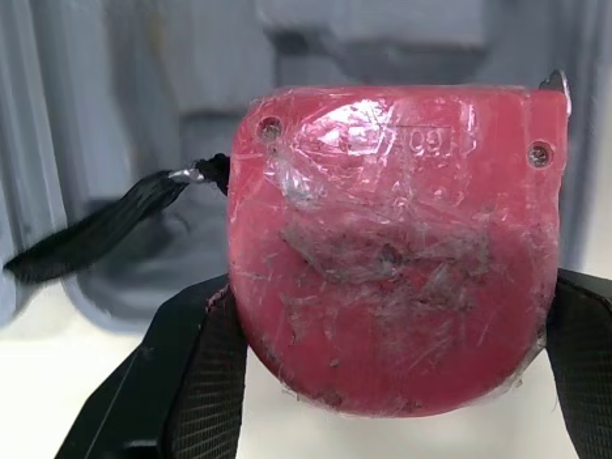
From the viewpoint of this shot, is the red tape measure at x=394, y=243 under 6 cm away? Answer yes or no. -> No.
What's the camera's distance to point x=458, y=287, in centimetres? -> Approximately 8.1 cm.
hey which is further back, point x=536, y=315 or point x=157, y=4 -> Point x=157, y=4.
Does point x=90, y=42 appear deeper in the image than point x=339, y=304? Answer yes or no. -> Yes.
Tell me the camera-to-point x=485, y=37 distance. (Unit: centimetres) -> Approximately 11.2 cm.
